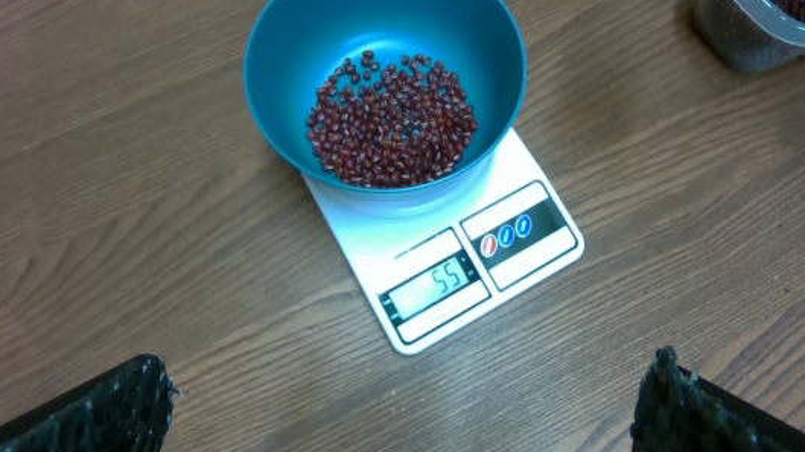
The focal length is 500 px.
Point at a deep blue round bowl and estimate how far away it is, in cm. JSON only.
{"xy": [394, 2], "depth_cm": 34.8}
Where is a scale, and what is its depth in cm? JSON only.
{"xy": [451, 245], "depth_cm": 34.2}
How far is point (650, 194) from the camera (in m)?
0.376
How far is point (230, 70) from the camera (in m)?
0.410
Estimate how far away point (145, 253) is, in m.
0.360
